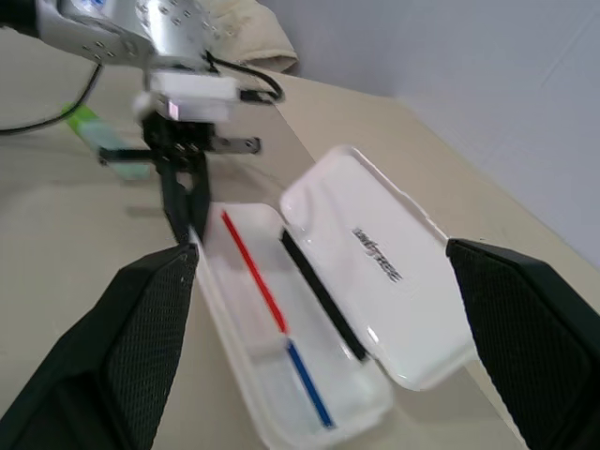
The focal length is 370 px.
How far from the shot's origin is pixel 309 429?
20.9 centimetres

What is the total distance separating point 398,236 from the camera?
276mm

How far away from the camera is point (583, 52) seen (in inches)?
22.79

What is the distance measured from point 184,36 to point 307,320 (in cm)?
23.5

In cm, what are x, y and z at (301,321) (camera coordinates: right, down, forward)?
(0.4, 7.1, 27.0)

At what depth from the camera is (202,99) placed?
0.794 ft

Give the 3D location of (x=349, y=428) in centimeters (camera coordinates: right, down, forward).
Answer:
(3.2, 12.2, 22.0)

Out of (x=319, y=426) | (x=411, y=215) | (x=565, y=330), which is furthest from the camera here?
(x=411, y=215)

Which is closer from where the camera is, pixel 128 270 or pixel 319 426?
pixel 128 270

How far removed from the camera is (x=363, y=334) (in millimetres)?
268

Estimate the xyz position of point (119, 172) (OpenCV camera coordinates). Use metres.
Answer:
(-0.155, -0.045, 0.325)

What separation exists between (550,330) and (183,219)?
0.240m

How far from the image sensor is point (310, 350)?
254 millimetres

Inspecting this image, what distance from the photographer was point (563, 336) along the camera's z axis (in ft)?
0.198

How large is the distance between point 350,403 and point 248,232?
0.525ft

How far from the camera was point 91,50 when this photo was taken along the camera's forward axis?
0.917ft

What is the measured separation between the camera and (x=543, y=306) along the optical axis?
6.5 cm

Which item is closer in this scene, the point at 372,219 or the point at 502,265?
the point at 502,265

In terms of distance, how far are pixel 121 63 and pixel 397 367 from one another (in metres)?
0.309

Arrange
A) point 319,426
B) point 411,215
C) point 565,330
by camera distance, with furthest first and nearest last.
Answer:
point 411,215, point 319,426, point 565,330

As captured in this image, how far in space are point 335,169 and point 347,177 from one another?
1.6 centimetres

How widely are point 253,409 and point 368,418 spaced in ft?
0.254

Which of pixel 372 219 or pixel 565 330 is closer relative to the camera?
pixel 565 330
